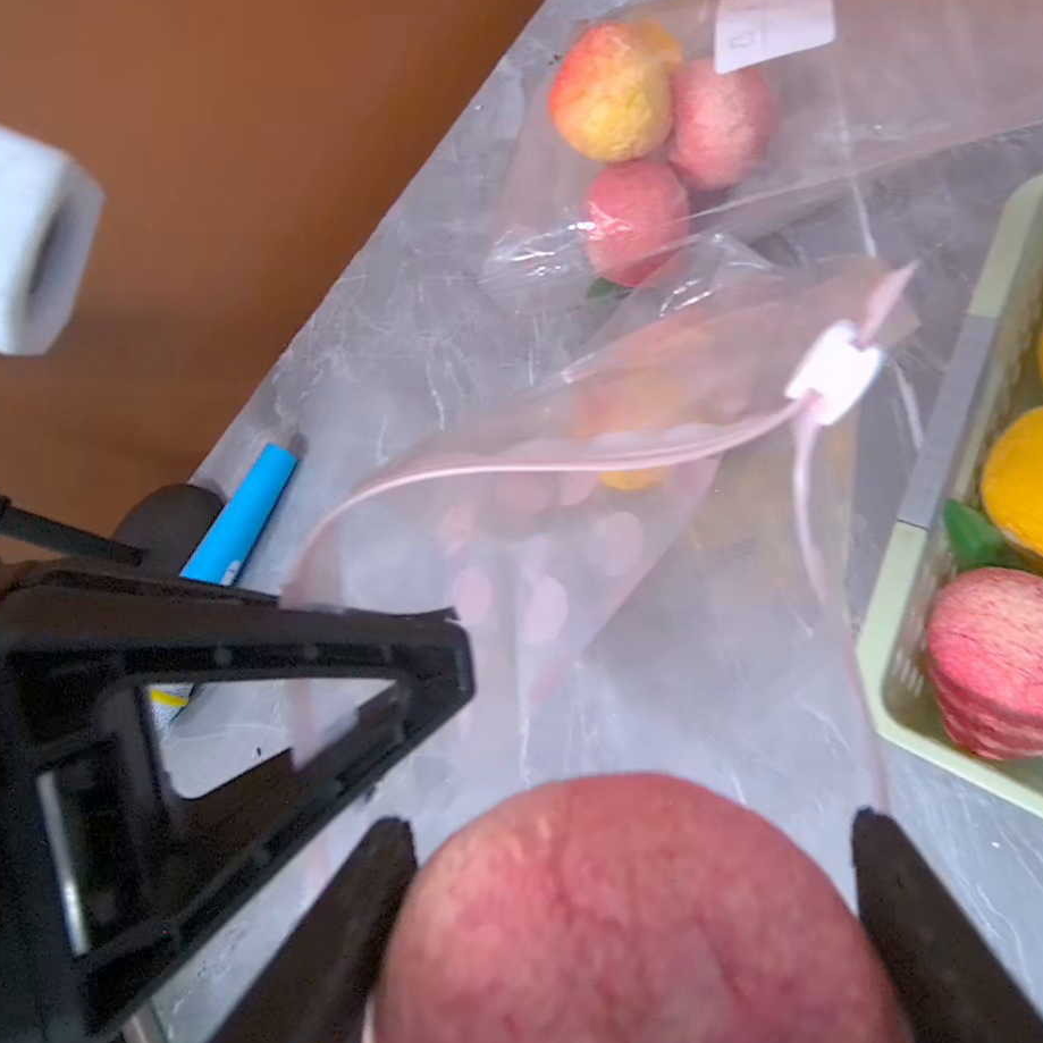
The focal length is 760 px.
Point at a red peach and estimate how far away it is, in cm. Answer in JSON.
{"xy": [633, 964], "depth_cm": 6.7}
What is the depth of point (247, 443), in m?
0.55
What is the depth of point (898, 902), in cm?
7.8
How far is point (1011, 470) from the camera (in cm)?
28.4
